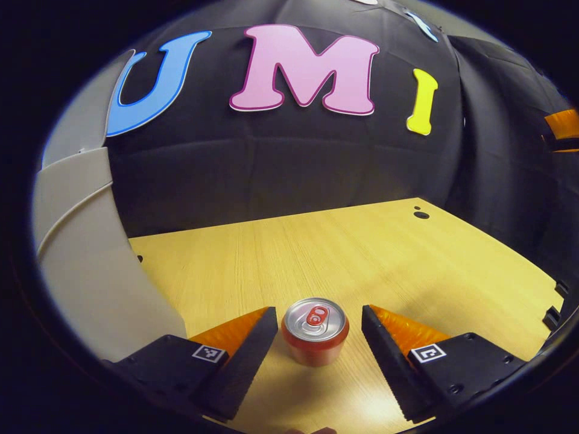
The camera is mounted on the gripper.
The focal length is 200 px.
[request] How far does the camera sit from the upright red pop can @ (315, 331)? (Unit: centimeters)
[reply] Close to 13.5 centimeters.
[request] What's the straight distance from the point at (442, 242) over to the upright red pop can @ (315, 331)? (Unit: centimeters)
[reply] It's about 48.3 centimeters.
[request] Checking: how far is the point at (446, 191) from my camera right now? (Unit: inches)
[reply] About 25.7 inches from the camera.
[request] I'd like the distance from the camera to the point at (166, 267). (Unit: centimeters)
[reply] It's roughly 38.0 centimeters from the lens.
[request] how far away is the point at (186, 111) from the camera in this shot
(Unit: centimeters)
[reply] About 31.5 centimeters from the camera.
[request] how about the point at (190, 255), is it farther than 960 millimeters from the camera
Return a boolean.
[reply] False
